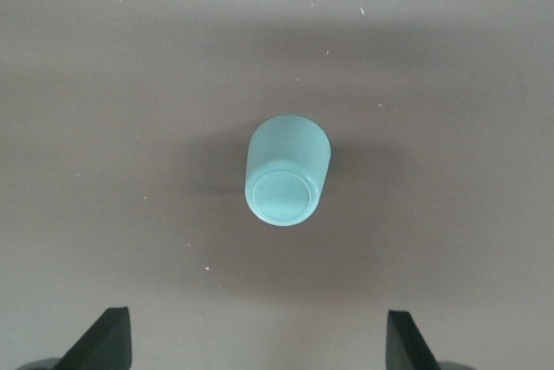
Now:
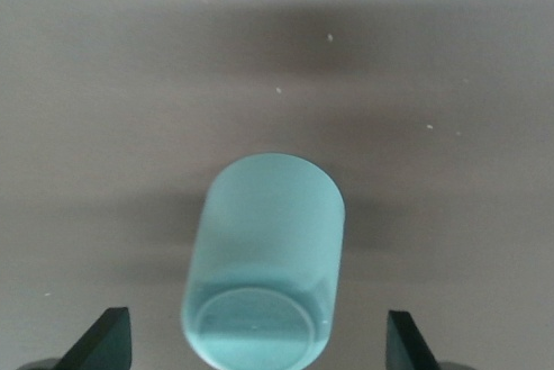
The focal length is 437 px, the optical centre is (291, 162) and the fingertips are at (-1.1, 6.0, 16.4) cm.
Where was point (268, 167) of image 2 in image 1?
[289, 121]
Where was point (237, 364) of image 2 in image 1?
[271, 215]
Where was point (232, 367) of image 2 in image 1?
[268, 217]
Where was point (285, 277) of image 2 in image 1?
[299, 168]
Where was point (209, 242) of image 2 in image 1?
[256, 155]
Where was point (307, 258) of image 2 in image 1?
[311, 165]
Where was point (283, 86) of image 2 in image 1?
[300, 76]
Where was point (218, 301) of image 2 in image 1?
[264, 178]
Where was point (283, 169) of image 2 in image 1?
[297, 123]
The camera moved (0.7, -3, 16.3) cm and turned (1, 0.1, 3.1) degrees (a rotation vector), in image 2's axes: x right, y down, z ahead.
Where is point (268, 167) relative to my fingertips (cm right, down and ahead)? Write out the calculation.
In image 1: (289, 121)
Lens distortion: small
With the camera's turn undone = (289, 121) rotated by (-1, -0.1, -3.1) degrees = (286, 129)
Shift in y = 129 - 167 = -38 px
Pixels from centre = 129 - 162 = -33 px
Depth = (focal length × move down - pixels from centre × move ahead) / shift = (437 × (-3) - (-33) × 16.3) / (-38) = (-1311 - (-537.9)) / (-38) = -773.1 / (-38) = 20.3 cm
Right of the camera = (x - centre x) × depth / focal length = (268 - 291) × 20.3 / 437 = -1.1 cm
Down from the camera = (y - centre y) × depth / focal length = (167 - 162) × 20.3 / 437 = 0.2 cm
From the fingertips = (right, down, depth) - fingertips = (-1.1, 0.2, 20.3) - (-1.1, 6.0, 16.4) = (0.0, -5.8, 3.9) cm
Would closing now pinch that exact spot? no
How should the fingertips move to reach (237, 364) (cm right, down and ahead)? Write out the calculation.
In image 1: (271, 215)
Lens distortion: small
With the camera's turn undone = (271, 215) rotated by (-1, -0.1, -3.1) degrees = (273, 224)
Shift in y = 224 - 364 = -140 px
Pixels from centre = 224 - 162 = 62 px
Depth = (focal length × move down - pixels from centre × move ahead) / shift = (437 × (-3) - 62 × 16.3) / (-140) = (-1311 - 1010.6) / (-140) = -2321.6 / (-140) = 16.6 cm
Right of the camera = (x - centre x) × depth / focal length = (237 - 291) × 16.6 / 437 = -2.1 cm
Down from the camera = (y - centre y) × depth / focal length = (364 - 162) × 16.6 / 437 = 7.7 cm
From the fingertips = (right, down, depth) - fingertips = (-2.1, 7.7, 16.6) - (-1.1, 6.0, 16.4) = (-1.0, 1.7, 0.2) cm
Would closing now pinch that exact spot? maybe
